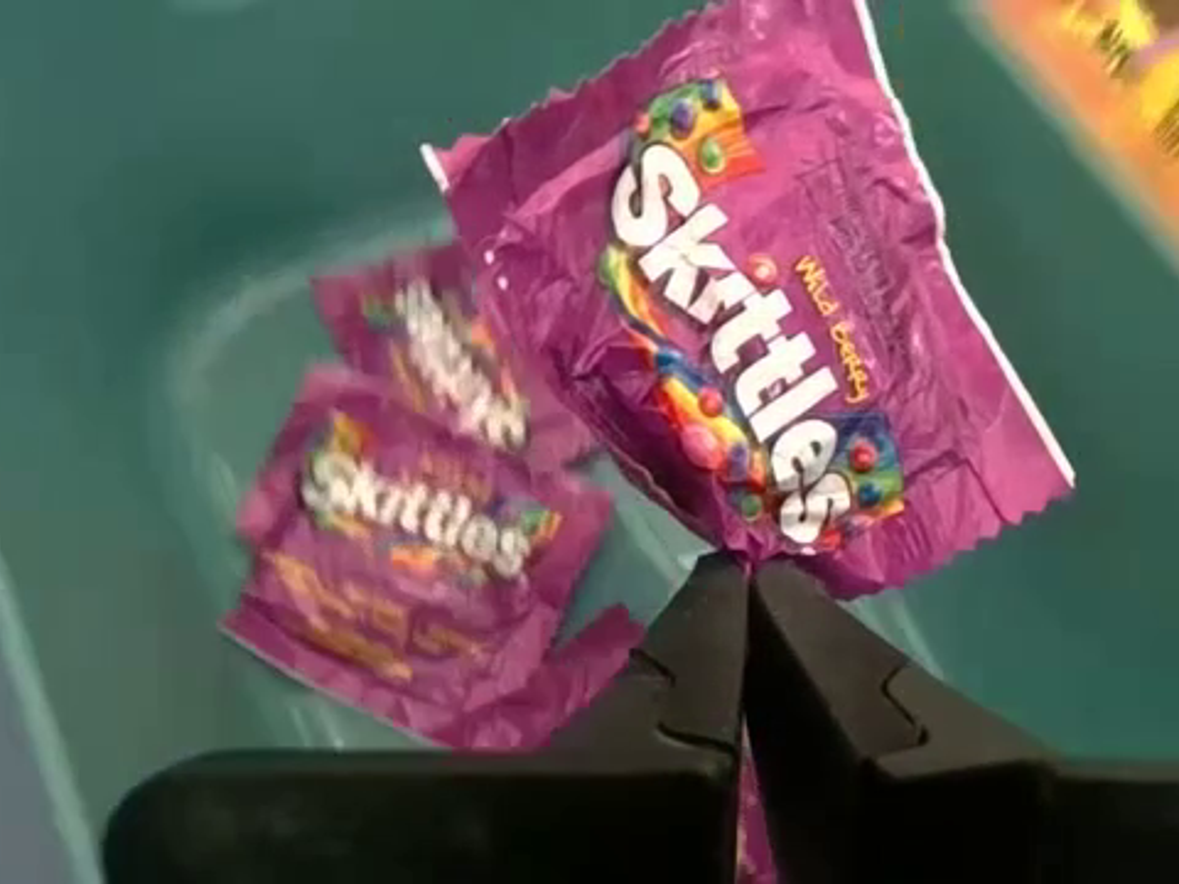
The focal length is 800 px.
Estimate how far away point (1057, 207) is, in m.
0.14
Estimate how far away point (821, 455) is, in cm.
10.2
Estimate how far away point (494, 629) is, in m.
0.19
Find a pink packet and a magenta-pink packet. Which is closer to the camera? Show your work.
Pink packet: at (426, 543), depth ≈ 19.6 cm
Magenta-pink packet: at (698, 209), depth ≈ 10.1 cm
Comparison: 10.1 < 19.6
Closer to the camera: magenta-pink packet
